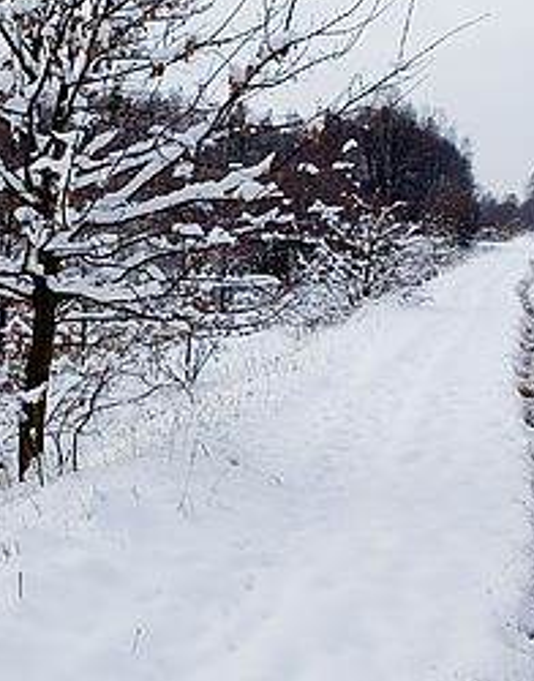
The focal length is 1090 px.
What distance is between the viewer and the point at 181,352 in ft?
55.2

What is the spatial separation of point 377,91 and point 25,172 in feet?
8.07

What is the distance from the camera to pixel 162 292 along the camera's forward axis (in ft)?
24.8

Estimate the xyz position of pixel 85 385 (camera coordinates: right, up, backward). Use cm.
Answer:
(-149, -35, -906)

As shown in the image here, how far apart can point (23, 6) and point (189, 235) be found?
6.77 feet

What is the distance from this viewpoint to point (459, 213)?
5210cm

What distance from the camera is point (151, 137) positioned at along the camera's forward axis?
7551mm

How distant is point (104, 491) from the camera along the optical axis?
6.79m

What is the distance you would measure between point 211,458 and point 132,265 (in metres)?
1.51

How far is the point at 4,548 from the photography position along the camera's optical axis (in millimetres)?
5824

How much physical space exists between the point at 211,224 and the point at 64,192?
6.61ft

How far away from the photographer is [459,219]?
51797 millimetres

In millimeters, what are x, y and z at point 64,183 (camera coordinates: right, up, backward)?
(-1329, 1024, -7022)

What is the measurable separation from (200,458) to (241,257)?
8048 mm

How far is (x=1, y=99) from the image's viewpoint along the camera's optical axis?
23.2 feet

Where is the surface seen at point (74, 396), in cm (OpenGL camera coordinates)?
(-157, -43, -900)

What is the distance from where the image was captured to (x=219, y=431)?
29.8 feet

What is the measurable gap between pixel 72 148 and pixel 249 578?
296 cm
